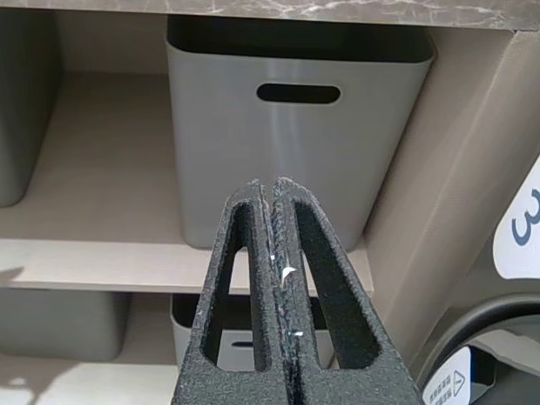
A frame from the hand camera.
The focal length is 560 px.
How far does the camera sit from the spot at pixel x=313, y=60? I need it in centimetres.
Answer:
51.7cm.
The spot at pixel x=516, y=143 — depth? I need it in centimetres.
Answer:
47.2cm.
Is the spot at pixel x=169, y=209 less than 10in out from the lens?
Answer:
No.
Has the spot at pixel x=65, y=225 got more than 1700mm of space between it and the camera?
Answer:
No.
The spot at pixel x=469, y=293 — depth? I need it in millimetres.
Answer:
474mm.
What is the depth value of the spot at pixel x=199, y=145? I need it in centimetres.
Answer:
59.2cm.
